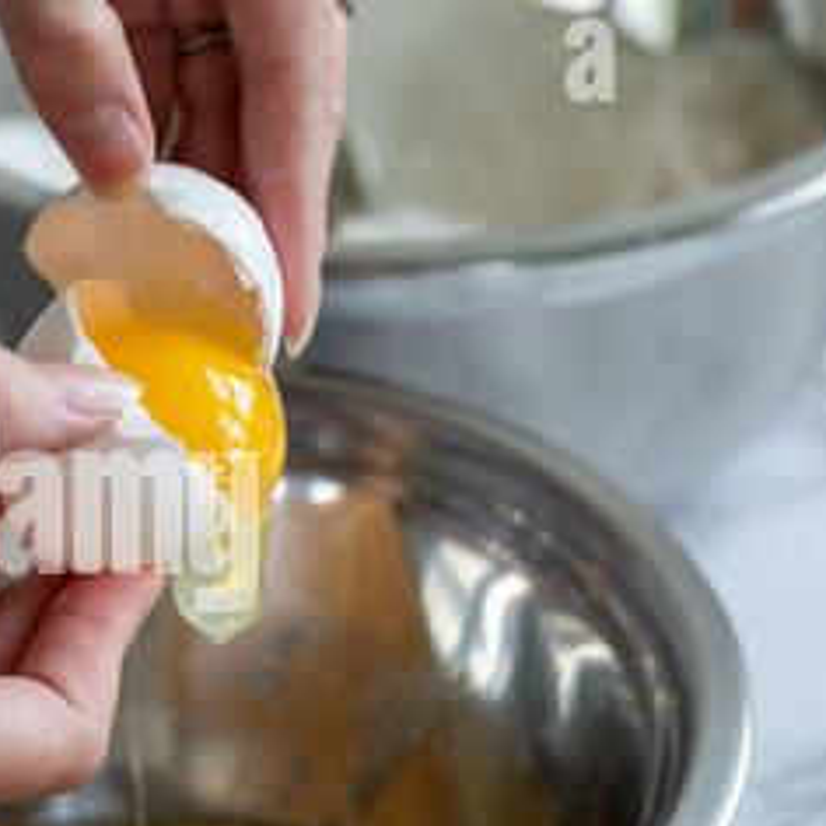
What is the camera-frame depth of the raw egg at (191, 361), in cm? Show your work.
Opposite edges: (191, 166), (200, 633)
True span parallel to the image plane ≈ 7.8 cm
Span in the image = √((200 − 191)² + (633 − 166)²) = 467 px
Focal length ≈ 3410 px
Depth = focal length × true span ÷ span in the image = 3410 × 7.8 ÷ 467 = 57.0 cm
